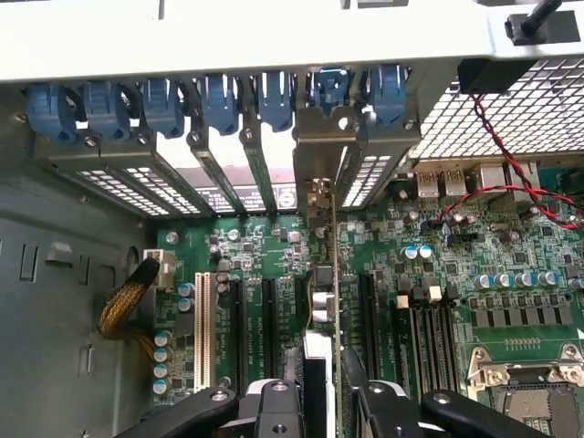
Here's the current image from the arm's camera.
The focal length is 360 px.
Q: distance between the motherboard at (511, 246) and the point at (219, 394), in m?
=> 0.214 m
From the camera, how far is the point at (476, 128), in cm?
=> 17.7 cm
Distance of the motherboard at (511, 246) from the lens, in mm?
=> 235 mm
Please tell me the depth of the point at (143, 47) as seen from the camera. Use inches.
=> 3.9 in
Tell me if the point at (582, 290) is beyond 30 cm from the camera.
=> no
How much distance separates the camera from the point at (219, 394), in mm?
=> 106 mm
